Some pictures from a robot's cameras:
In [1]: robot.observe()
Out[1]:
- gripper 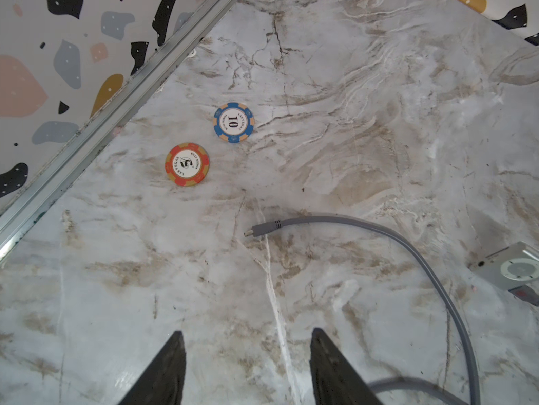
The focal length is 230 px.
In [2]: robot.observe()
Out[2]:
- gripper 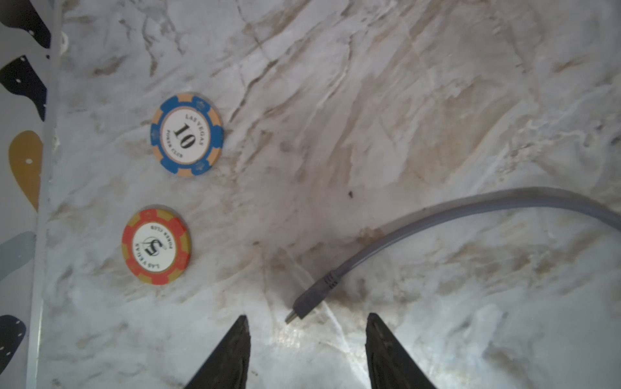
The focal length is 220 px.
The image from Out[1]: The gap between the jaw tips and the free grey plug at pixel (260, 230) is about 110mm.
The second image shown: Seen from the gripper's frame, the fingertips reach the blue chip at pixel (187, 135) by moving 65mm left, 65mm up and 59mm forward.
